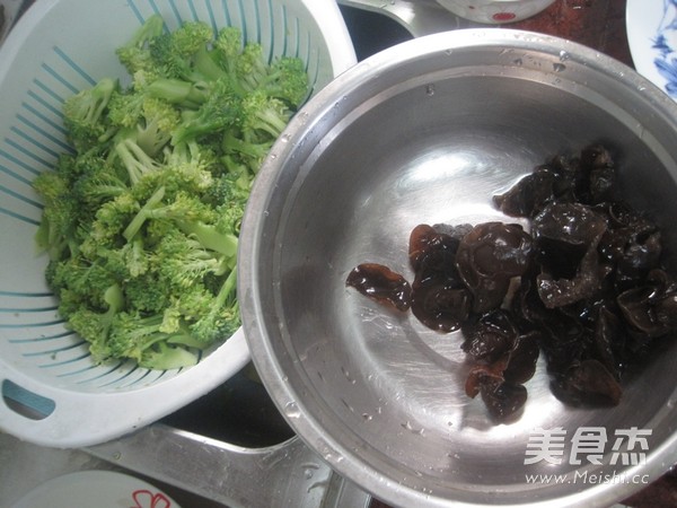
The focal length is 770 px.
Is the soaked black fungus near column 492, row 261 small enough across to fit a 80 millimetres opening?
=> yes
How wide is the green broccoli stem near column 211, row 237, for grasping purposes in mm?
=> about 12 millimetres
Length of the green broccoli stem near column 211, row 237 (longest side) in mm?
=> about 35 millimetres
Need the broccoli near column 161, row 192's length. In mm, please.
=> about 195 millimetres
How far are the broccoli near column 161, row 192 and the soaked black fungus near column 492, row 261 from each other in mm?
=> about 179 millimetres
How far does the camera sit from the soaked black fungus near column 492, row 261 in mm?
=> about 388 millimetres
